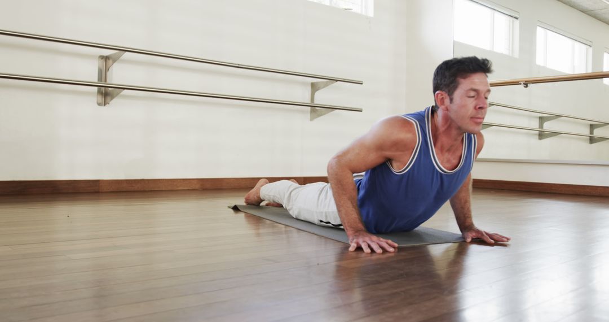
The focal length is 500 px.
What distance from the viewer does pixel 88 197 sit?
2.76 m

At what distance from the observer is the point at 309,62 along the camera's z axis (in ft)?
13.8

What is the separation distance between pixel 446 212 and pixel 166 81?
6.59ft

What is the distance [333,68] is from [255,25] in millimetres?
851

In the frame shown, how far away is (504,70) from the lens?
434cm

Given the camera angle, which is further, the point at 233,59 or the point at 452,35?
the point at 452,35

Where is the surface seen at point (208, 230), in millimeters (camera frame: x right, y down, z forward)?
(-341, 249, 1791)

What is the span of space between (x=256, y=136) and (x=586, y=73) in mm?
2428

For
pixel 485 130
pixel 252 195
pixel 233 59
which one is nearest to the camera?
pixel 252 195

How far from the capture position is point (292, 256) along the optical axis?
4.56ft

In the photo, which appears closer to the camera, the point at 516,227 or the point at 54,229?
the point at 54,229

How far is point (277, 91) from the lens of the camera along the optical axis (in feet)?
13.1

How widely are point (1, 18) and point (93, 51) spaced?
500 millimetres

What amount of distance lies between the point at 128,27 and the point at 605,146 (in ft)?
11.3

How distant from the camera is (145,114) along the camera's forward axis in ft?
10.8

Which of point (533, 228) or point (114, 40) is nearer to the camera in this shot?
point (533, 228)

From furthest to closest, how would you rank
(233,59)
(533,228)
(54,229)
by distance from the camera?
(233,59), (533,228), (54,229)

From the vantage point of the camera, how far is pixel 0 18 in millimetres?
2768

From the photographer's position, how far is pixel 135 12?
3.27 metres

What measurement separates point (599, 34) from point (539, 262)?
3.21 m

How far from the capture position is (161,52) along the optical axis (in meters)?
3.09

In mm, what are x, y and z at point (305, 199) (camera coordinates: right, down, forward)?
(3, 155, 2010)

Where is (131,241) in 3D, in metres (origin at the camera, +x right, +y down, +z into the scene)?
(-0.53, 0.25, 1.55)
